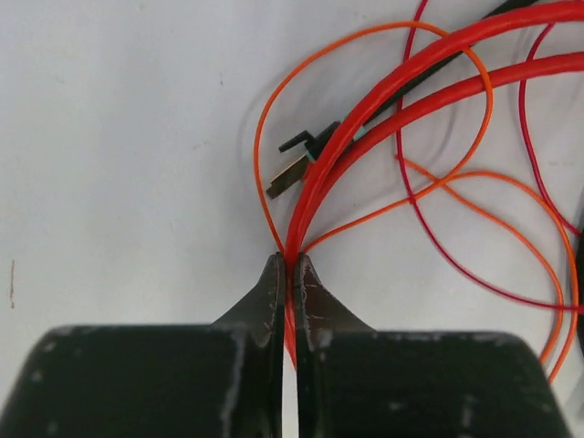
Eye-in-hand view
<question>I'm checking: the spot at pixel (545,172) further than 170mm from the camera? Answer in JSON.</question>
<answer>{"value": false}</answer>
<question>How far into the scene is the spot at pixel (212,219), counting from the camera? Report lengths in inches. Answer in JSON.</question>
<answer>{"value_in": 6.0}</answer>
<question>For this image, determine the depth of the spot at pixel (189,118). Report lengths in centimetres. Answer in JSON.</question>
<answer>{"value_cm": 14.1}</answer>
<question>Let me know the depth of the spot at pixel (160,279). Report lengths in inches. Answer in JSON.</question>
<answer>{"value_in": 6.3}</answer>
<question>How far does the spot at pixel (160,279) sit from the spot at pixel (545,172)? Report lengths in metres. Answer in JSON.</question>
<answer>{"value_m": 0.165}</answer>
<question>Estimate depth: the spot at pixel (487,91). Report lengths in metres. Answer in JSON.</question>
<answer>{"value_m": 0.118}</answer>
